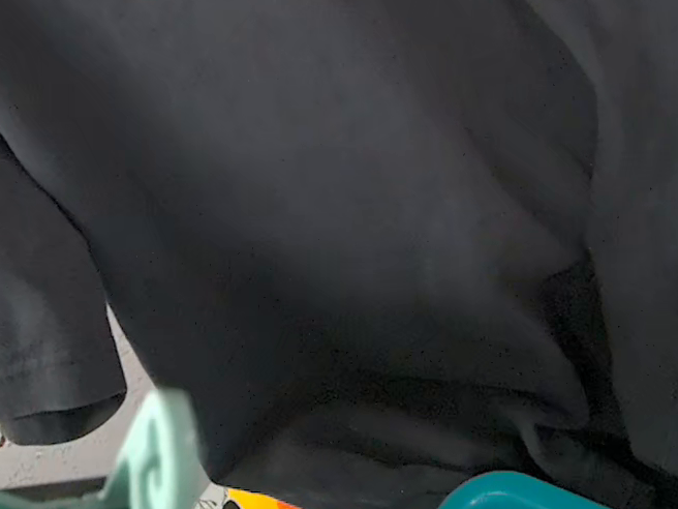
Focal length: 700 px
What depth does the camera see the spot at pixel (155, 233) at? Answer in mm. Just the number.
314
Is the spot at pixel (220, 42) further away from the camera than the spot at pixel (241, 297)? (Y/N)
N
Tell me whether the spot at pixel (610, 335) is closer to the camera than the spot at pixel (451, 214). (Y/N)
N
camera to the spot at pixel (248, 185) distance pls
Answer in mm. Just the number.
327
